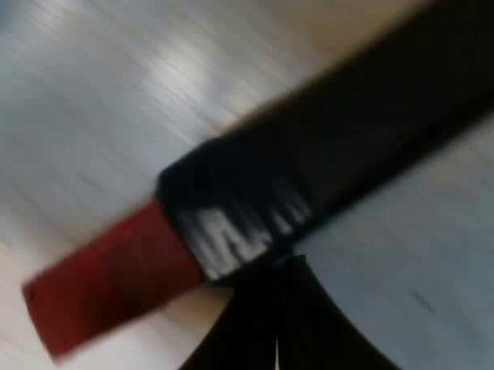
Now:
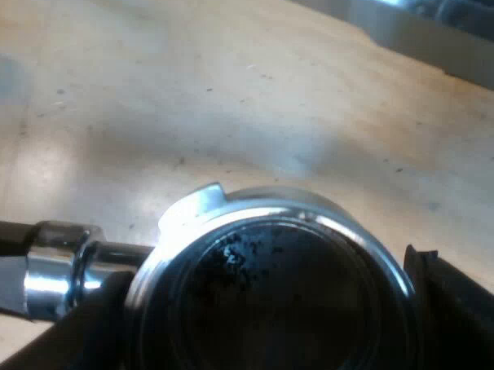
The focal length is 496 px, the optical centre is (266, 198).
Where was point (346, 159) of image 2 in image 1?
out of view
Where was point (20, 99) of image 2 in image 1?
out of view
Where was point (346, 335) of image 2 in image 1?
out of view
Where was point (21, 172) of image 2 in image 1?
out of view
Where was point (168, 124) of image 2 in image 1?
out of view
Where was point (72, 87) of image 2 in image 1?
out of view
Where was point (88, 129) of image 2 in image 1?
out of view
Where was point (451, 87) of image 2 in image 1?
out of view
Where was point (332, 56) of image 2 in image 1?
out of view
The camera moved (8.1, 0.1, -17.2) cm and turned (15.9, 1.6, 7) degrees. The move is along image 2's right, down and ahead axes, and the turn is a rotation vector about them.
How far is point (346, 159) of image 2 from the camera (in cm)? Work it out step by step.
Same point in image 1: out of view, so can't triangulate
Depth by eye ≈ 25.2 cm
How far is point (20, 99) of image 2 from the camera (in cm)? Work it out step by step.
Same point in image 1: out of view, so can't triangulate
Depth by eye ≈ 28.0 cm
